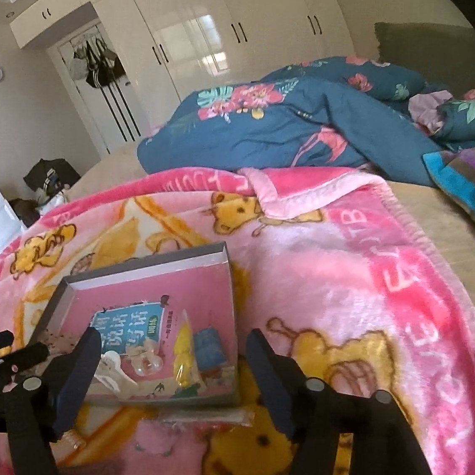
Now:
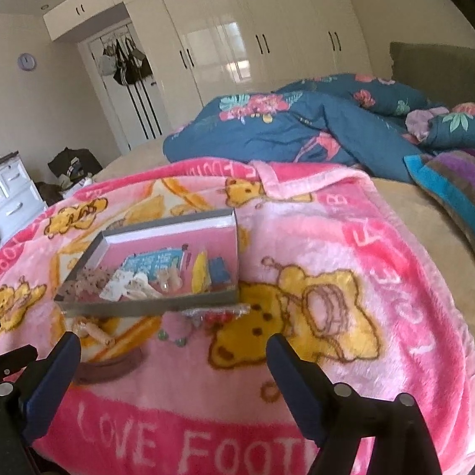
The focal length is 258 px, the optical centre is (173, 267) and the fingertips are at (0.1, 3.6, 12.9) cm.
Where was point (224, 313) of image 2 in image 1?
[218, 426]
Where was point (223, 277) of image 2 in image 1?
[216, 360]
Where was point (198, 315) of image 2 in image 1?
[183, 426]
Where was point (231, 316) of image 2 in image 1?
[228, 428]
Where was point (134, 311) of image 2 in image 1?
[104, 404]
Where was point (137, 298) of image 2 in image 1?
[107, 390]
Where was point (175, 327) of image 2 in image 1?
[155, 436]
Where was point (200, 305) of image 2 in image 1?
[186, 408]
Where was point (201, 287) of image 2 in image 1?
[186, 380]
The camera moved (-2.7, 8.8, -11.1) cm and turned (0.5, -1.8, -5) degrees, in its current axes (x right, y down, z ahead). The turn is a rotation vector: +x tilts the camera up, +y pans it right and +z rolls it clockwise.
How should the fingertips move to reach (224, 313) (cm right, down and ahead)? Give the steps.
Match in image 1: (218, 426)
Lens distortion: too large to triangulate
Depth by eye ~ 30.2 cm
Right of the camera ~ 6.1 cm
Down from the camera ~ 5.5 cm
Offset = (right, down, depth) - fingertips = (6.1, 5.5, 30.2) - (0.1, 3.6, 12.9) = (6.0, 1.9, 17.3) cm
Between the fingers? no
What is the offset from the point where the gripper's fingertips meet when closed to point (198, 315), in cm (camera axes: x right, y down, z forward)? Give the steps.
Match in image 1: (183, 426)
Lens distortion: too large to triangulate
Depth by eye ~ 31.6 cm
Right of the camera = (x - centre x) * depth / focal length = (198 - 173) * 31.6 / 258 = 3.1 cm
Down from the camera = (y - centre y) * depth / focal length = (315 - 267) * 31.6 / 258 = 5.9 cm
Offset = (right, down, depth) - fingertips = (3.1, 5.9, 31.6) - (0.1, 3.6, 12.9) = (3.0, 2.3, 18.7) cm
Between the fingers? no
